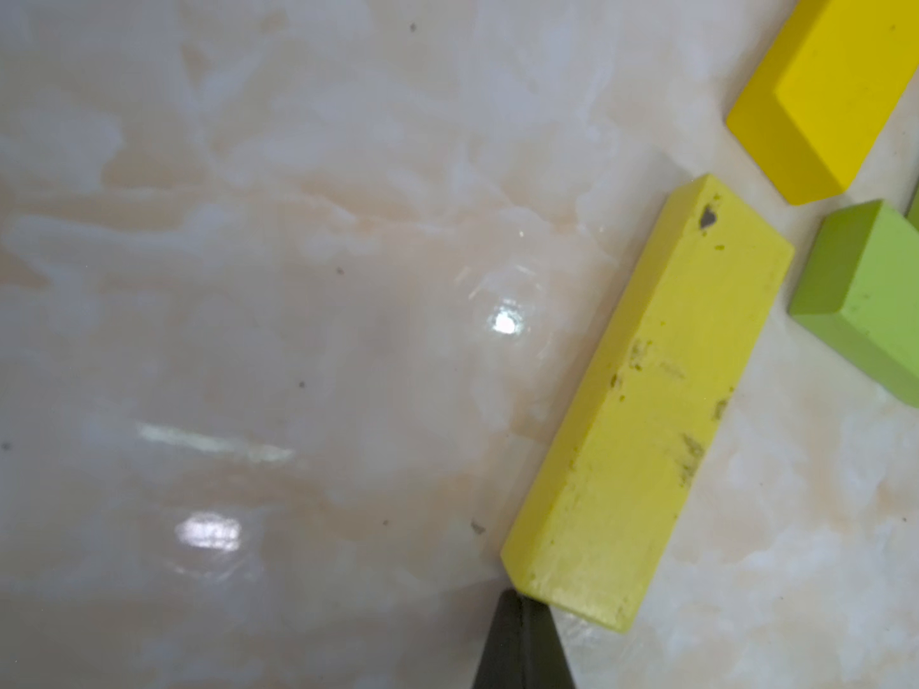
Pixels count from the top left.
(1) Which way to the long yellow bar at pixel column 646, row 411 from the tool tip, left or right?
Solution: It's right for the long yellow bar at pixel column 646, row 411.
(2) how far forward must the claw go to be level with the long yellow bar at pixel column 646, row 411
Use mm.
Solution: 12 mm or so.
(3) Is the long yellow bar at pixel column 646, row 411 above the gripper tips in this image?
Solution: Yes.
